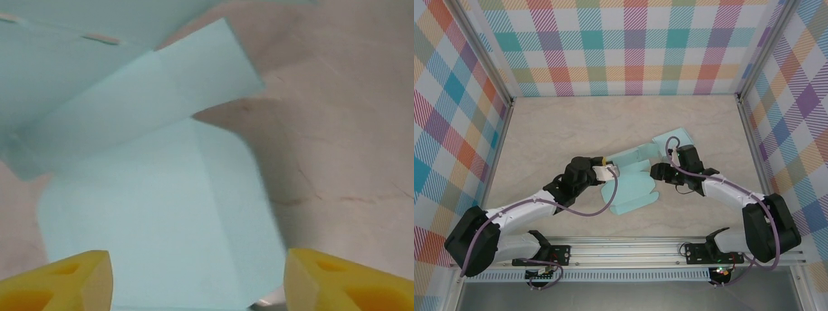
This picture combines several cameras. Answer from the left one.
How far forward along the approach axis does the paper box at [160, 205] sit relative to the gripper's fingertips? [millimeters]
110 mm.
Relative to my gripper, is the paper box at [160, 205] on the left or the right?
Left.
